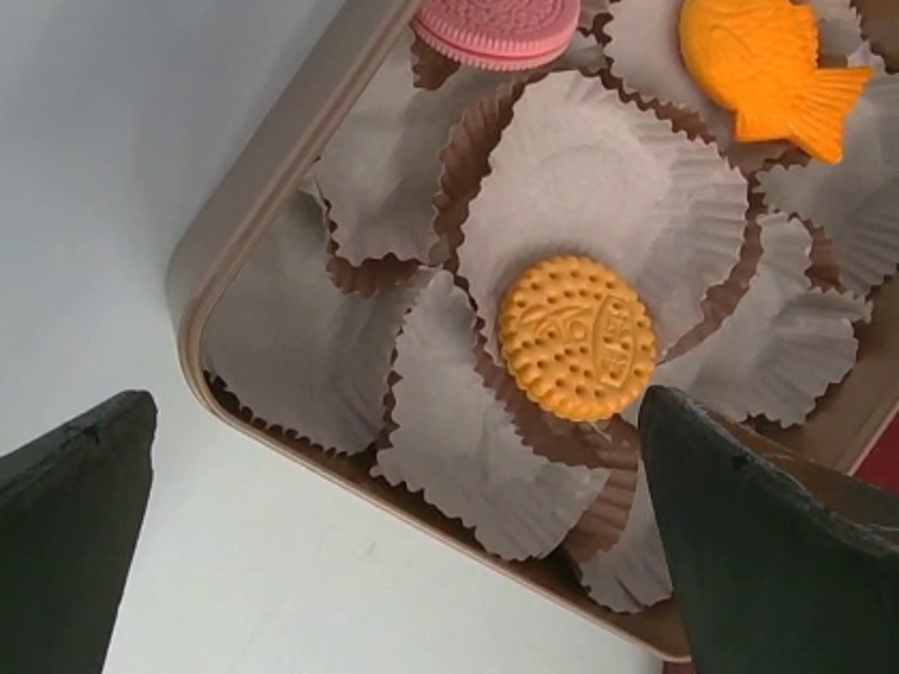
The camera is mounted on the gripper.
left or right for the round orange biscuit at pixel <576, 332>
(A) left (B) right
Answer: B
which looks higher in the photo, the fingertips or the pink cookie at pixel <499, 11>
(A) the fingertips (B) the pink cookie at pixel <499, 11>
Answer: B
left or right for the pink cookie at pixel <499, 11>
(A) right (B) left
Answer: A
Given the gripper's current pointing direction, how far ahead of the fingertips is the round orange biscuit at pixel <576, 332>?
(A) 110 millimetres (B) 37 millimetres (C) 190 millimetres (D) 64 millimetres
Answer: D
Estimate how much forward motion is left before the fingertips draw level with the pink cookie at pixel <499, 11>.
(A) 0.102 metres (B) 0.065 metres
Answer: A
